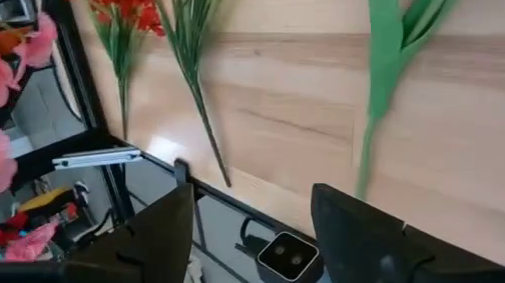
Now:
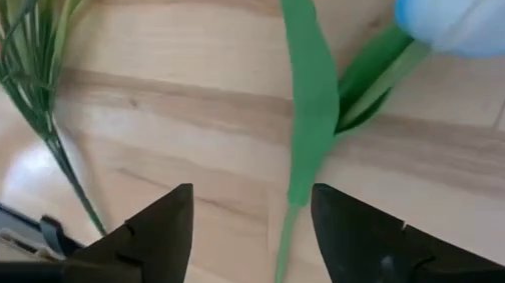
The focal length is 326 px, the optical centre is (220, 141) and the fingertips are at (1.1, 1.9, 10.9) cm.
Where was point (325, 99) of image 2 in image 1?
[394, 23]
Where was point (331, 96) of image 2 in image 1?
[398, 20]
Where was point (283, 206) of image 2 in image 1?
[363, 123]
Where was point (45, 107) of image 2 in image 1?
[194, 62]
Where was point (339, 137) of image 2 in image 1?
[404, 54]
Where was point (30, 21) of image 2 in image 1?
out of view
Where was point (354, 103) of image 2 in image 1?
[415, 25]
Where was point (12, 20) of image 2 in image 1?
out of view
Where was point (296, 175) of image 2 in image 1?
[373, 93]
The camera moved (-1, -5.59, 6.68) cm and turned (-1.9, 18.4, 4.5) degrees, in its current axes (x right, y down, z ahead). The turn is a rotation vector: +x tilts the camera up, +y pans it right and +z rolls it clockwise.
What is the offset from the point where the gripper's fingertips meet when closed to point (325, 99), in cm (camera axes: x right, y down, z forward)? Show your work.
In image 1: (394, 23)
Lens distortion: small
Corrected for the turn = (394, 23) rotated by (1.9, -18.4, -4.5) degrees = (268, 15)
Shift in y = 15 - 99 = -84 px
Pixels from centre = 15 - 141 = -126 px
Depth = (focal length · move down - pixels from centre · move ahead) / shift = (326 · (-5.59) - (-126) · 6.68) / (-84) = (-1822.34 - (-841.68)) / (-84) = -980.66 / (-84) = 11.7 cm
Right of the camera = (x - centre x) · depth / focal length = (325 - 220) · 11.7 / 326 = 3.8 cm
Down from the camera = (y - centre y) · depth / focal length = (99 - 141) · 11.7 / 326 = -1.5 cm
Offset = (right, down, depth) - fingertips = (3.8, -1.5, 11.7) - (1.1, 1.9, 10.9) = (2.7, -3.4, 0.8) cm
Between the fingers? no
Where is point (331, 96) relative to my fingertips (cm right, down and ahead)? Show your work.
In image 1: (398, 20)
Lens distortion: small
Corrected for the turn = (398, 20) rotated by (1.9, -18.4, -4.5) degrees = (271, 12)
Shift in y = 12 - 96 = -84 px
Pixels from centre = 12 - 141 = -129 px
Depth = (focal length · move down - pixels from centre · move ahead) / shift = (326 · (-5.59) - (-129) · 6.68) / (-84) = (-1822.34 - (-861.72)) / (-84) = -960.62 / (-84) = 11.4 cm
Right of the camera = (x - centre x) · depth / focal length = (331 - 220) · 11.4 / 326 = 3.9 cm
Down from the camera = (y - centre y) · depth / focal length = (96 - 141) · 11.4 / 326 = -1.6 cm
Offset = (right, down, depth) - fingertips = (3.9, -1.6, 11.4) - (1.1, 1.9, 10.9) = (2.8, -3.5, 0.5) cm
Between the fingers? no
